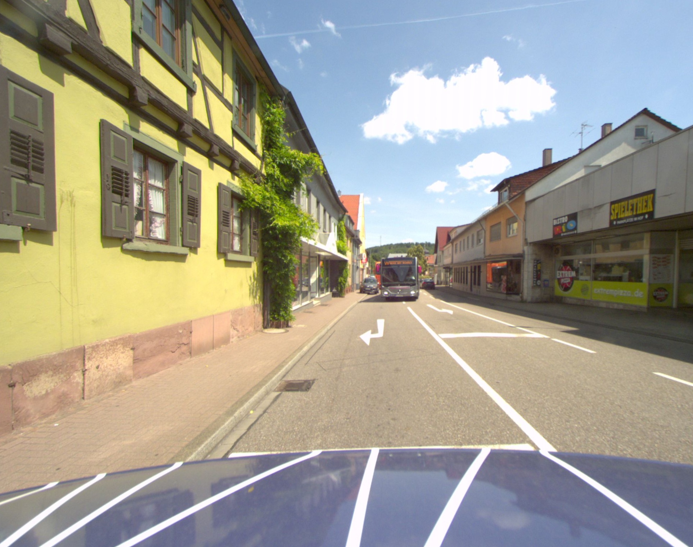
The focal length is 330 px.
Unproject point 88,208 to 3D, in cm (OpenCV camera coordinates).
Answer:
(-292, -74, 409)

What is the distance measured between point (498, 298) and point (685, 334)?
15786 mm

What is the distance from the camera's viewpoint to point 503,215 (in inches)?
903

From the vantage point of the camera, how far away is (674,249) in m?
11.5

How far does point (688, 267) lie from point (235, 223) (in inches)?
775

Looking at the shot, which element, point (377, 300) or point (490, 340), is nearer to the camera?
point (490, 340)

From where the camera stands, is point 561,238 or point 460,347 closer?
point 460,347

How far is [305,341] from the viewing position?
8.41 meters

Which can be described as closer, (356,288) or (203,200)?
(203,200)

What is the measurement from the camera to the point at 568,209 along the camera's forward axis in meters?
14.8

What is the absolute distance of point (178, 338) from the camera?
18.5ft

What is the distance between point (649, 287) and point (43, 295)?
55.1 feet

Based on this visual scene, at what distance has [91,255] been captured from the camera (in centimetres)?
414

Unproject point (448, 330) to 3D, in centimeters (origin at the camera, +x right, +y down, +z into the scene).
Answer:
(319, 176, 974)

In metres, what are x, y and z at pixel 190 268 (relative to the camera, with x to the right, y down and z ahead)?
(-2.70, -0.07, 6.05)

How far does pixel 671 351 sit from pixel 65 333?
10.7 m

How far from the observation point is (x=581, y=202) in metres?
13.9

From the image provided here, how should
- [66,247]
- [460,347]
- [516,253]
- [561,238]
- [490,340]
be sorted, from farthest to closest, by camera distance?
[516,253]
[561,238]
[490,340]
[460,347]
[66,247]

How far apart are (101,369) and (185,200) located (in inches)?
111

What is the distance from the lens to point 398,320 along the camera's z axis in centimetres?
1258

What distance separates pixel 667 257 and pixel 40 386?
17410 mm

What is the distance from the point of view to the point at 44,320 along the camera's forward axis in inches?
142

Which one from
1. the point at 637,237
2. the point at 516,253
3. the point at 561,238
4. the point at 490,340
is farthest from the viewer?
the point at 516,253
